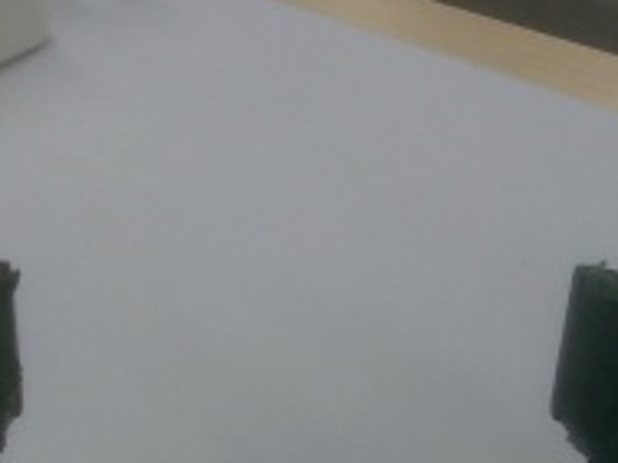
Depth estimate for the spot at pixel column 152, row 323, please.
[1] 15.1 inches
[2] 33.6 inches
[3] 22.5 inches
[4] 10.1 inches
Answer: [4] 10.1 inches
Which is further off, the spot at pixel column 185, row 198 or the spot at pixel column 290, row 31?
[1] the spot at pixel column 185, row 198
[2] the spot at pixel column 290, row 31
Answer: [2] the spot at pixel column 290, row 31
Kindly provide the distance between the spot at pixel column 590, row 333 and the spot at pixel column 152, row 323.
[1] 61.5 inches
[2] 30.3 inches
[3] 7.4 inches
[4] 14.9 inches
Answer: [3] 7.4 inches
Is it the spot at pixel column 110, row 132 or the spot at pixel column 590, row 333 that's farther from the camera?
[1] the spot at pixel column 590, row 333
[2] the spot at pixel column 110, row 132
Answer: [2] the spot at pixel column 110, row 132
What's the range from the camera to the spot at pixel column 435, row 169?
[1] 13.0 inches
[2] 7.7 inches
[3] 2.7 inches
[4] 4.6 inches
Answer: [1] 13.0 inches
Estimate the distance that separates the spot at pixel column 435, row 169 and the spot at pixel column 290, row 31.
[1] 5.6 inches
[2] 4.0 inches
Answer: [1] 5.6 inches
